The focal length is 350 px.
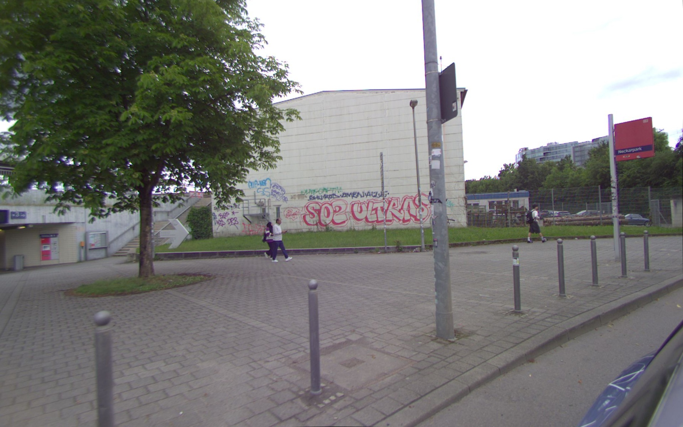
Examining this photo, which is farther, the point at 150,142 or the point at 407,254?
the point at 407,254

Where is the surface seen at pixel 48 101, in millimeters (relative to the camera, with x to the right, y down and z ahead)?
(-6858, -2462, 8409)

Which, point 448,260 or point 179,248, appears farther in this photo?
point 179,248

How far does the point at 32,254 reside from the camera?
2183 cm

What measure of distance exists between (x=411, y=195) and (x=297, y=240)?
862 cm

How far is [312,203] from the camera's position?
81.8 ft

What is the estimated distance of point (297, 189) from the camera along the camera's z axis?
25.2m

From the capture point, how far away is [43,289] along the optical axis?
1031 cm

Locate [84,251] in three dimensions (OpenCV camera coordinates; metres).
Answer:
(-16.76, 2.67, 23.47)

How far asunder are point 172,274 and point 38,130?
5.01 metres

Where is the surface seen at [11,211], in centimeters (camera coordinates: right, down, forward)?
(-1803, 13, 1955)

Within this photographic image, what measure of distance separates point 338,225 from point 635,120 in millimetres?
17334

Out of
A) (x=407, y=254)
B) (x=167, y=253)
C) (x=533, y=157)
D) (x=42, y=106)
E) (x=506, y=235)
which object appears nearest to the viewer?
(x=42, y=106)

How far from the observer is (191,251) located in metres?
18.5

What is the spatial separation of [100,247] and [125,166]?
18040 mm

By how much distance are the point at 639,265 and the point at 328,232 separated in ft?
54.7

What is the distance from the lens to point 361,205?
24.1 m

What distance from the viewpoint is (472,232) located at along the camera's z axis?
704 inches

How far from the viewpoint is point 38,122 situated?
8.15 m

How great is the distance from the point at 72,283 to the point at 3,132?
4689 mm

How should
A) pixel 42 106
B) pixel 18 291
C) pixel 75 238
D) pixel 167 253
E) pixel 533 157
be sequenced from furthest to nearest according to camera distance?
pixel 533 157, pixel 75 238, pixel 167 253, pixel 18 291, pixel 42 106

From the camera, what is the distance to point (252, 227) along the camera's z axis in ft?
85.5

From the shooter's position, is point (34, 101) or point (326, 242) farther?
point (326, 242)
